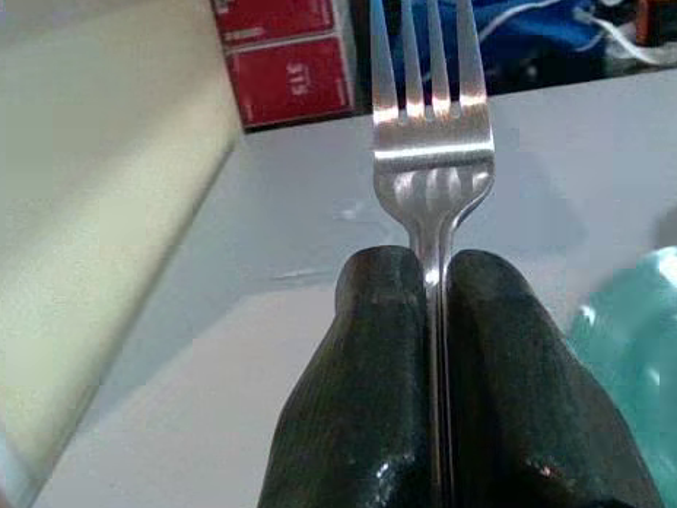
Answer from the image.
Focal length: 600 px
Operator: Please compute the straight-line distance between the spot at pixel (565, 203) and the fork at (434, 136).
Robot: ~0.347 m.
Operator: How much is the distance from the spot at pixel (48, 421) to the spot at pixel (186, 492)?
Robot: ~0.108 m.
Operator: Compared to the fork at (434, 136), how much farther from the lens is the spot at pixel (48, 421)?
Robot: ~0.210 m.
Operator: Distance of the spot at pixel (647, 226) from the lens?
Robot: ~0.387 m.
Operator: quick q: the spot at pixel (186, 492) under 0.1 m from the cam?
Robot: Nope.
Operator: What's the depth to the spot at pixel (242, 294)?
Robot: ~0.419 m.
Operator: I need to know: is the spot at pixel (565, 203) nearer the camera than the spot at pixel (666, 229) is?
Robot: Nope.
